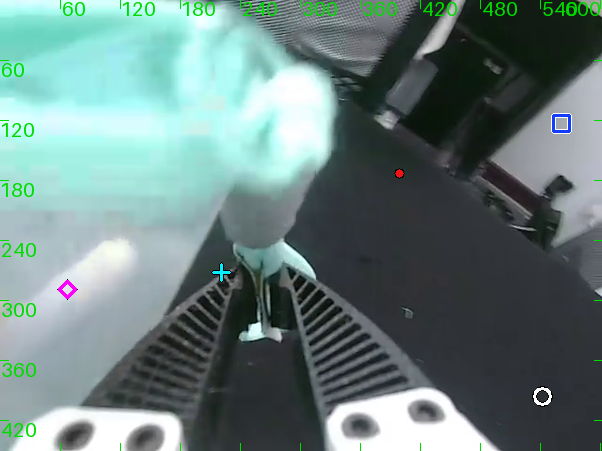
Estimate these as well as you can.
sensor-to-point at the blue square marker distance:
144.8cm
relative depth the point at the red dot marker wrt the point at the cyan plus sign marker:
12.9cm
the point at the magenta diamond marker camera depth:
21.7cm
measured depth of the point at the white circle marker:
31.9cm
